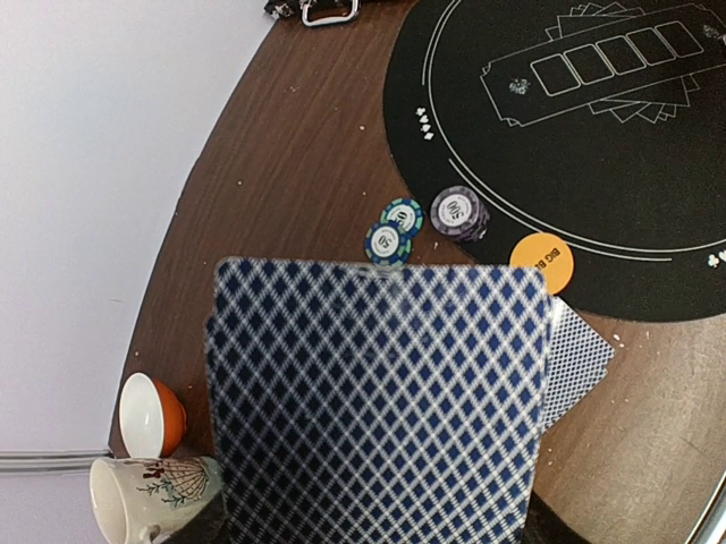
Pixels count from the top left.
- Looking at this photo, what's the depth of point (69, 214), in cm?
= 40
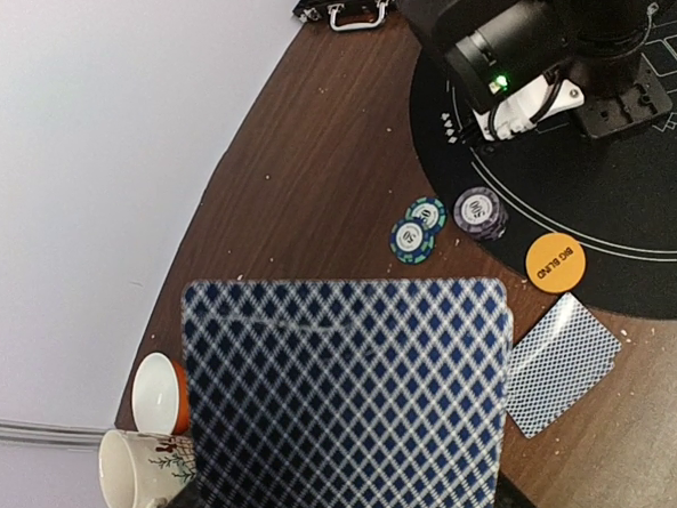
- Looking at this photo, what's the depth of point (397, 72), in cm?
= 43
